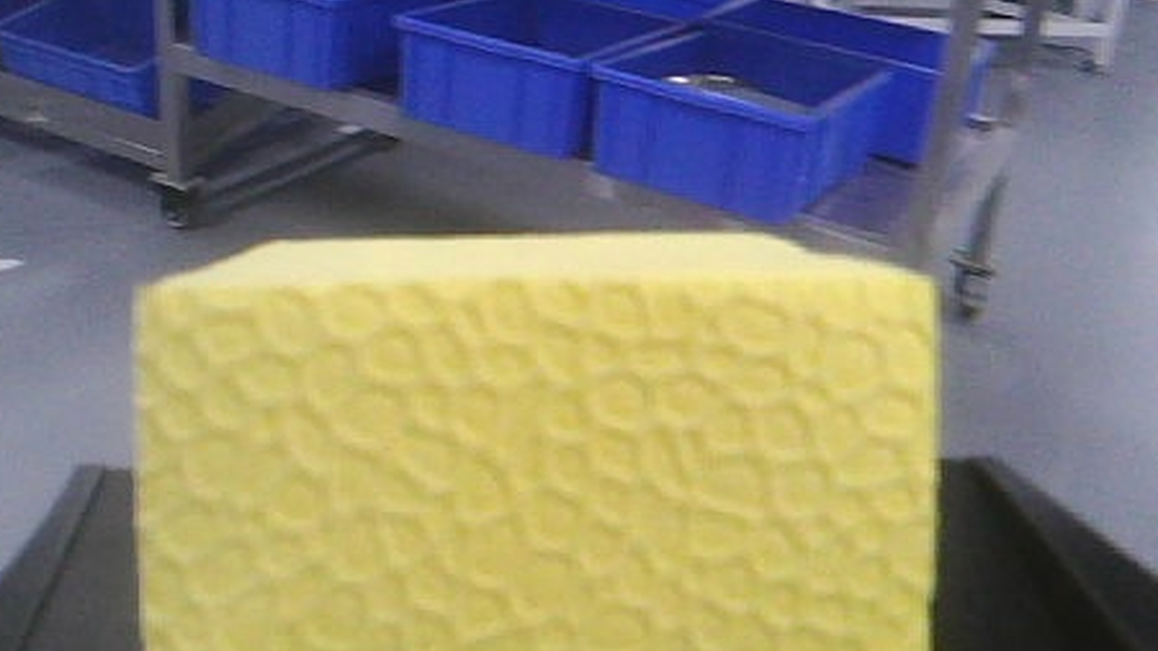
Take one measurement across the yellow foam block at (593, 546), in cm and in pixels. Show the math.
Real size ≈ 5.3 cm
Endpoints: (137, 546), (935, 546)
Size in the image = 935 − 137 = 798 px
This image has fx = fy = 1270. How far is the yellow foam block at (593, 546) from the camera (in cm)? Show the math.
Depth = focal length × real size ÷ size in the image = 1270 × 5.3 ÷ 798 = 8.4 cm
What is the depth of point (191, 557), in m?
0.082
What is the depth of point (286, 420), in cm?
8.1
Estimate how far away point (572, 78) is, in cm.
198.5
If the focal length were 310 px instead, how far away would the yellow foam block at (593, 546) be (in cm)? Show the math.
Depth = focal length × real size ÷ size in the image = 310 × 5.3 ÷ 798 = 2.1 cm
